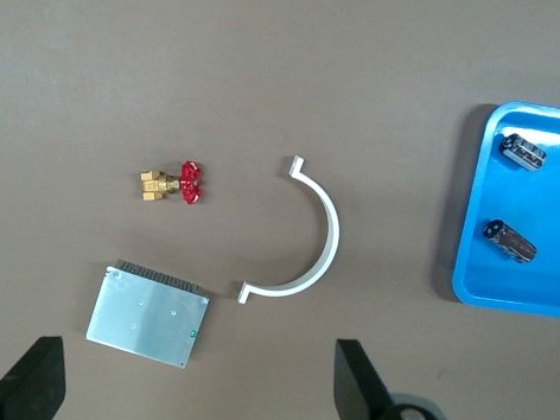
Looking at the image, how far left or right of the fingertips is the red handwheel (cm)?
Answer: left by 3.3
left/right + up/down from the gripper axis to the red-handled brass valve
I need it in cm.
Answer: left by 7.3; up by 3.4
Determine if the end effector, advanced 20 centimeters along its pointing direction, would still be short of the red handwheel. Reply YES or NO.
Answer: YES
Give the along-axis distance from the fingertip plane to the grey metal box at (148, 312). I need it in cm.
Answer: 39.0
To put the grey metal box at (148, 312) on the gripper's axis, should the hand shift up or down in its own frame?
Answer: down
